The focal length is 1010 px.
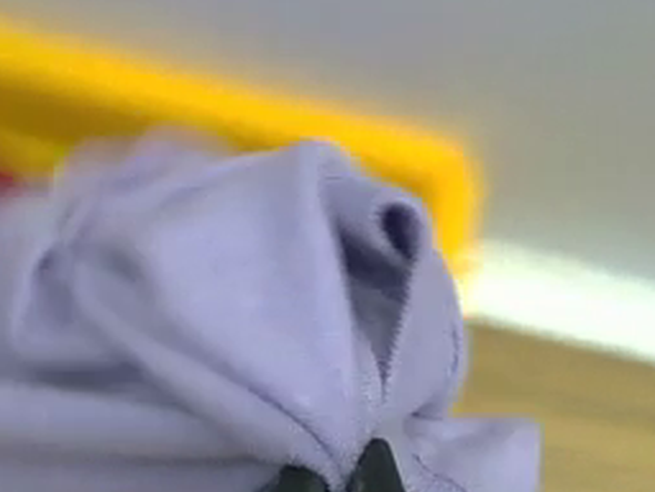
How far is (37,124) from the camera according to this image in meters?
0.378

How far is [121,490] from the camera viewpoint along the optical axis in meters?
0.170

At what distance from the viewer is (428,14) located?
30.5 cm

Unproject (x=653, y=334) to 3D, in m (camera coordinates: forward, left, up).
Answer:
(0.448, -0.149, -0.040)

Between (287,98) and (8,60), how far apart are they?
9.7 centimetres

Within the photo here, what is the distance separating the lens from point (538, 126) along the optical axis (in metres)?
0.349

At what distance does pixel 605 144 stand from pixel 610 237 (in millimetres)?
71

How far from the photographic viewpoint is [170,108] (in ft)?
1.208

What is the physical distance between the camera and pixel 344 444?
134 millimetres

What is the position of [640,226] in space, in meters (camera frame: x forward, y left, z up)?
(0.400, -0.127, 0.008)

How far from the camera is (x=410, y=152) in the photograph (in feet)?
1.239

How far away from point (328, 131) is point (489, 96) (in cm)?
6.6

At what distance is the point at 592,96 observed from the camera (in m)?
0.325

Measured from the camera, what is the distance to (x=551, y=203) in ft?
1.299

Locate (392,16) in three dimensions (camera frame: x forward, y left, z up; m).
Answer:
(0.309, -0.020, 0.069)
